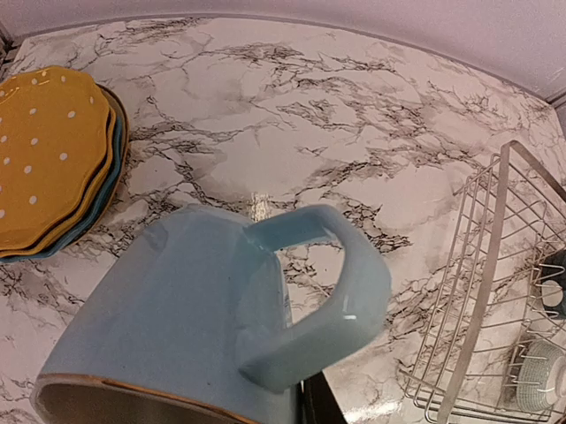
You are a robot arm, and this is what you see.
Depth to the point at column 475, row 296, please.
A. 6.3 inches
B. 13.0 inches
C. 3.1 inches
B.
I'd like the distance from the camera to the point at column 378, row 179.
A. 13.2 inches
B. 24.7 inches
A.
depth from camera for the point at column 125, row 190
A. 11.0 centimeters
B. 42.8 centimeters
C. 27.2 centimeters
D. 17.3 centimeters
C.
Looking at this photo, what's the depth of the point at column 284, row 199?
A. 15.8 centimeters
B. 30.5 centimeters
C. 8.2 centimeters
B.
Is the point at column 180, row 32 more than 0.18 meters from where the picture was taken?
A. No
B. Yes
B.
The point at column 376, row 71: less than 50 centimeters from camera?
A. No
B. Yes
B.
